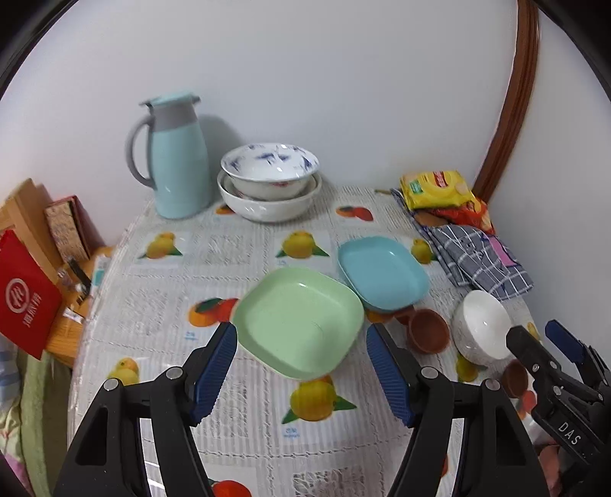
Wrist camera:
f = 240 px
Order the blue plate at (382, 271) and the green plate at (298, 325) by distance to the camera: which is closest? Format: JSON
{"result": "green plate"}
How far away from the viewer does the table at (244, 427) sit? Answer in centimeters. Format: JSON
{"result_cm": 20.5}
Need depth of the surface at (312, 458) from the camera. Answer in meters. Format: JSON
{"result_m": 0.189}
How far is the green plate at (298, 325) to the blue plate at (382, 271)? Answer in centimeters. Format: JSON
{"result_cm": 17.1}
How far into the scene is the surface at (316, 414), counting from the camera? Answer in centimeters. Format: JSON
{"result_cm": 22.5}
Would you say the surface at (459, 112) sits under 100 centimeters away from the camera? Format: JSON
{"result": true}
